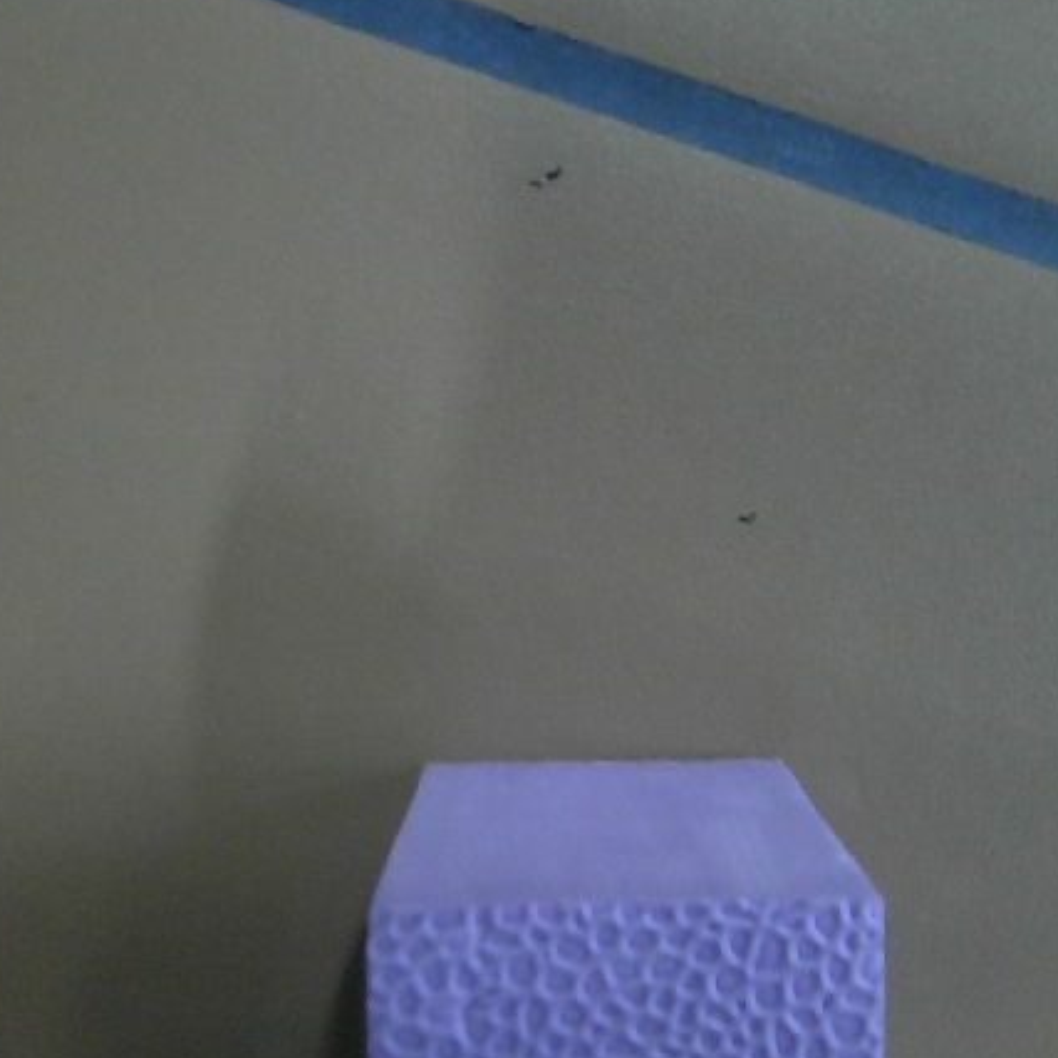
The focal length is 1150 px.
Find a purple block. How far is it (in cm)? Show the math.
Pixel: (610, 937)
Opposite edges: (370, 936), (883, 936)
Size in pixels = 883 - 370 = 513 px
Physical size ≈ 5.9 cm
Depth = focal length · physical size / size in pixels = 1150 · 5.9 / 513 = 13.2 cm
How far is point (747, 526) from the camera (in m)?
0.190
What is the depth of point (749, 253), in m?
0.187
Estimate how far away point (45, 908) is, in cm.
19.1
